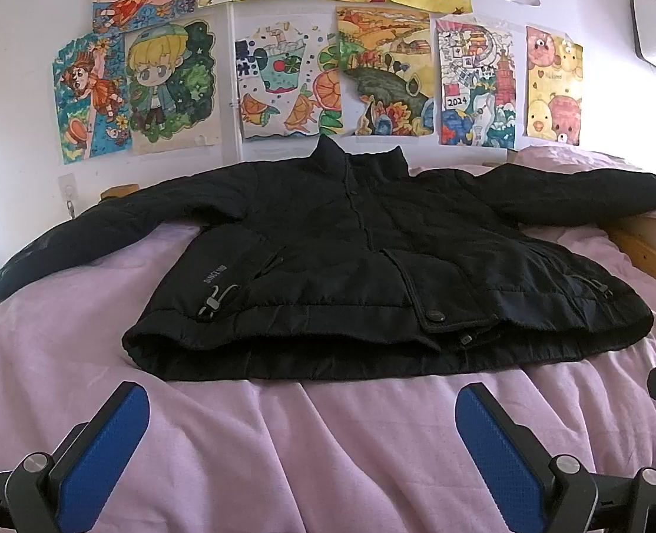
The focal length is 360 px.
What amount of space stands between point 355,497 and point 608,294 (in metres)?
0.325

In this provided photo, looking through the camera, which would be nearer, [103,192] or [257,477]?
[257,477]

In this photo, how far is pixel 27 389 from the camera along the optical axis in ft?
0.622

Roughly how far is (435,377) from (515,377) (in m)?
0.072

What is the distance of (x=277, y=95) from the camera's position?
0.867 metres

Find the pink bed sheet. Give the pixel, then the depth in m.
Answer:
(298, 470), 0.186 m

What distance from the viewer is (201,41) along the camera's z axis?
0.778 metres

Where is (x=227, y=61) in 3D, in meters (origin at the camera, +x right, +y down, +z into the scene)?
(-0.250, -0.536, 0.812)

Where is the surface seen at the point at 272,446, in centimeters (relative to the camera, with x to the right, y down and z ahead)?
(-3.1, 10.6, 19.4)

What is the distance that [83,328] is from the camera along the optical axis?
26.8 centimetres

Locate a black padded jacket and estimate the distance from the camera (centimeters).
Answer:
(357, 264), 32.0 centimeters

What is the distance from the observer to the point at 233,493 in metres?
0.169

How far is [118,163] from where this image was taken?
0.880 metres

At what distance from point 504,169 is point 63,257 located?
818mm

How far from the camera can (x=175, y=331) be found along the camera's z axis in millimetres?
235

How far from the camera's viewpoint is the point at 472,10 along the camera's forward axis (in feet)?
2.627

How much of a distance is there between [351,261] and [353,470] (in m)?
0.185

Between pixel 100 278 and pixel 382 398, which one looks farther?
pixel 100 278

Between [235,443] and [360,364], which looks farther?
[360,364]
